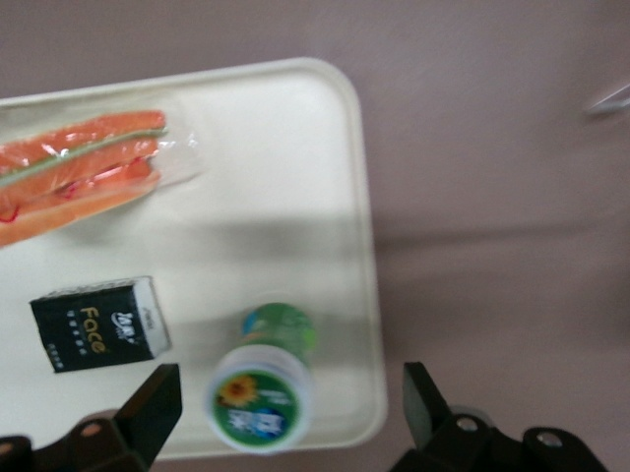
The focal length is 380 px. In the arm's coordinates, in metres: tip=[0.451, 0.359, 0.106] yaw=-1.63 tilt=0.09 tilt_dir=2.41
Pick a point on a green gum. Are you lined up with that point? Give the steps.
Green gum: at (264, 387)
Where the gripper would land: (315, 281)
Error right in the picture ≈ -0.018 m
Error up in the picture ≈ -0.023 m
Picture right, in the arm's axes = (cos(yaw), sin(yaw)) = (cos(-1.63), sin(-1.63)) = (-0.059, -0.998)
Picture up, in the arm's axes = (-sin(yaw), cos(yaw)) = (0.998, -0.059)
Move = error right × picture right + error up × picture up = -0.018 × (-0.059, -0.998) + (-0.023) × (0.998, -0.059) = (-0.022, 0.019) m
New position = tip + move = (0.451, 0.359) + (-0.022, 0.019) = (0.429, 0.378) m
Distance to move = √((-0.022)² + 0.019²) = 0.029 m
Lined up (within 0.02 m)? 0.029 ≥ 0.02, so no
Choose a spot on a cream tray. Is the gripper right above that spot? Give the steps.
Cream tray: at (295, 147)
Where the gripper would land: (315, 281)
Error right in the picture ≈ -0.010 m
Error up in the picture ≈ 0.091 m
Picture right, in the arm's axes = (cos(yaw), sin(yaw)) = (cos(-1.63), sin(-1.63)) = (-0.059, -0.998)
Picture up, in the arm's axes = (-sin(yaw), cos(yaw)) = (0.998, -0.059)
Move = error right × picture right + error up × picture up = -0.010 × (-0.059, -0.998) + 0.091 × (0.998, -0.059) = (0.091, 0.005) m
New position = tip + move = (0.451, 0.359) + (0.091, 0.005) = (0.542, 0.364) m
Distance to move = √(0.091² + 0.005²) = 0.091 m
Lined up (within 0.02 m)? 0.091 ≥ 0.02, so no
